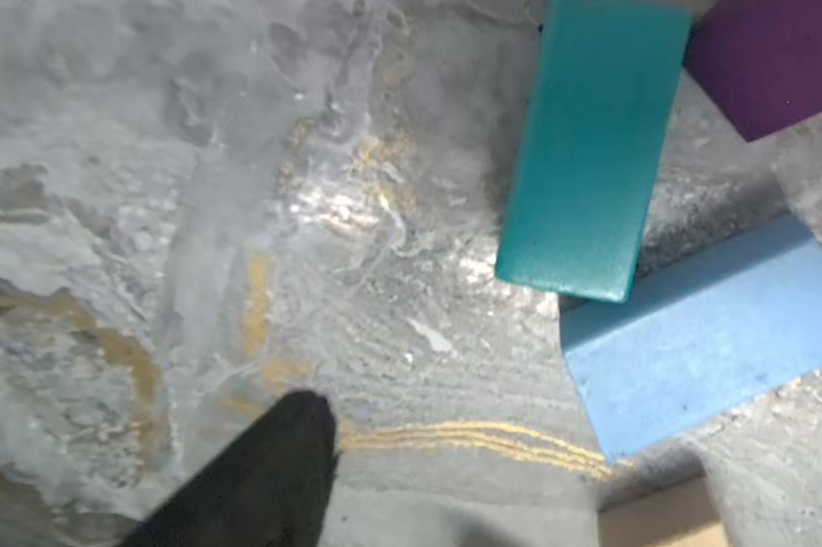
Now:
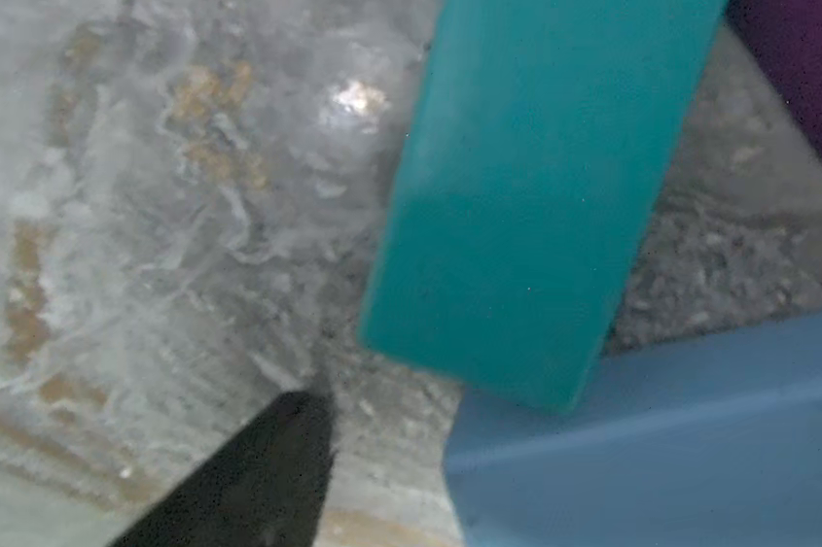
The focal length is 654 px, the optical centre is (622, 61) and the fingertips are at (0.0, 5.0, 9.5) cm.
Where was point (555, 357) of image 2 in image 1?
[613, 267]
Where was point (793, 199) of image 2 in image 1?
[731, 165]
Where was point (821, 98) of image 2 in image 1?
[737, 103]
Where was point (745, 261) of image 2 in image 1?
[709, 207]
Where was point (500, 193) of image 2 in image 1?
[574, 176]
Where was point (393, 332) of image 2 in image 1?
[517, 268]
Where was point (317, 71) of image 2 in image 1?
[447, 128]
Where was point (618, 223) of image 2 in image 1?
[640, 183]
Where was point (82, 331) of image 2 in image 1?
[293, 323]
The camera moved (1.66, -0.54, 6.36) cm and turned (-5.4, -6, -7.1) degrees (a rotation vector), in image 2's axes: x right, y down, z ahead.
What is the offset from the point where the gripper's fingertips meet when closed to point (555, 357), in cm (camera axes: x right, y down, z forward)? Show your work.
In image 1: (613, 267)
Lens distortion: small
Without the rotation = (613, 267) rotated by (5.4, 6, 7.1) degrees = (660, 203)
Disparity in y = 203 - 357 = -154 px
Pixels from centre = 203 - 61 = 142 px
Depth = (focal length * move down - pixels from centre * move ahead) / disparity = (654 * (-0.54) - 142 * 6.36) / (-154) = (-353.16 - 903.12) / (-154) = -1256.28 / (-154) = 8.2 cm
Right of the camera ~ -0.8 cm
Down from the camera ~ 3.5 cm
From the fingertips = (right, down, depth) - fingertips = (-0.8, 3.5, 8.2) - (0.0, 5.0, 9.5) = (-0.8, -1.5, -1.3) cm
Between the fingers? no
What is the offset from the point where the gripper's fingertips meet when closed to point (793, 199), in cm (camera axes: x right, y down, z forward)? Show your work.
In image 1: (731, 165)
Lens distortion: small
Without the rotation = (731, 165) rotated by (5.4, 6, 7.1) degrees = (791, 121)
Disparity in y = 121 - 199 = -78 px
Pixels from centre = 121 - 61 = 60 px
Depth = (focal length * move down - pixels from centre * move ahead) / disparity = (654 * (-0.54) - 60 * 6.36) / (-78) = (-353.16 - 381.6) / (-78) = -734.76 / (-78) = 9.4 cm
Right of the camera = (x - centre x) * depth / focal length = (793 - 622) * 9.4 / 654 = 2.5 cm
Down from the camera = (y - centre y) * depth / focal length = (199 - 61) * 9.4 / 654 = 2.0 cm
From the fingertips = (right, down, depth) - fingertips = (2.5, 2.0, 9.4) - (0.0, 5.0, 9.5) = (2.5, -3.0, -0.1) cm
Between the fingers? no
